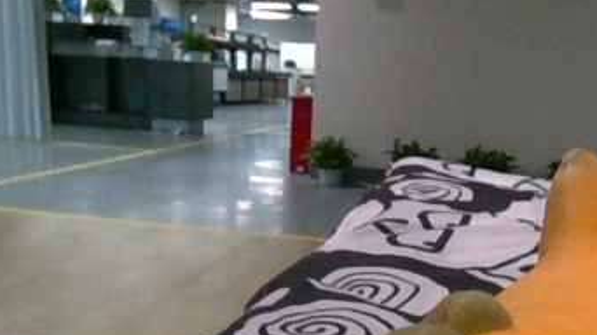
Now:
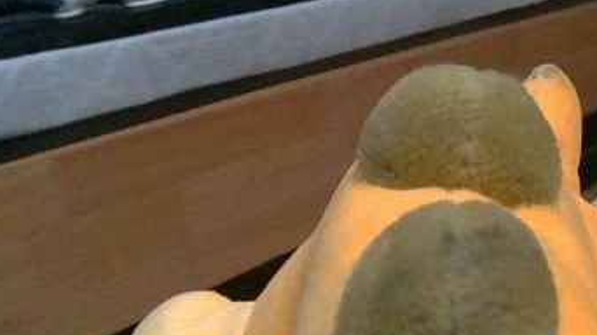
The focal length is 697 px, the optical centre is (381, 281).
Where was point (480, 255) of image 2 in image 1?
moved
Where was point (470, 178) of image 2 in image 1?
moved
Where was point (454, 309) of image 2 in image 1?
moved
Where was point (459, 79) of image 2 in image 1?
moved
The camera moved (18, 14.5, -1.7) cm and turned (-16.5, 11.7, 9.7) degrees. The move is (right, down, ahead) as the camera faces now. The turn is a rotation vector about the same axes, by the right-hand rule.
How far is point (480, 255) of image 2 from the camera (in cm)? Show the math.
Match in image 1: it moved, so can't triangulate
Depth ≈ 6.6 cm
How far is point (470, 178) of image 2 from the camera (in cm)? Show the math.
Match in image 1: it moved, so can't triangulate
Depth ≈ 8.2 cm
